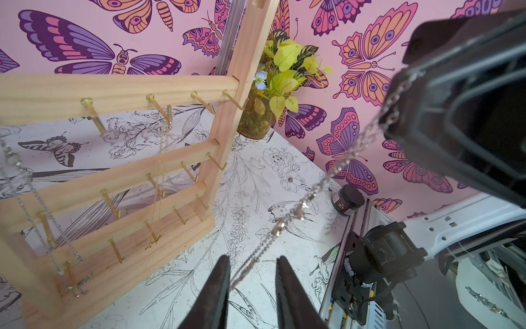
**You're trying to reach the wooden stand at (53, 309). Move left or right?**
left

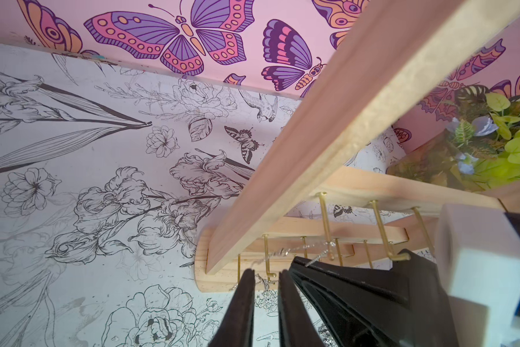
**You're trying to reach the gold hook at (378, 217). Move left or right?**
right

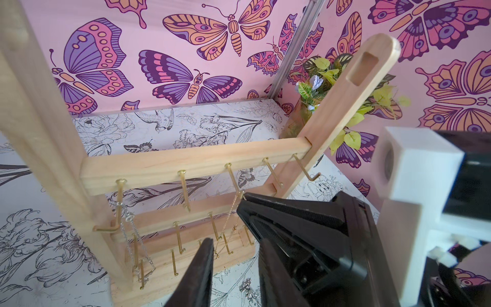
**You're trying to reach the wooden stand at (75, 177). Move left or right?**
left

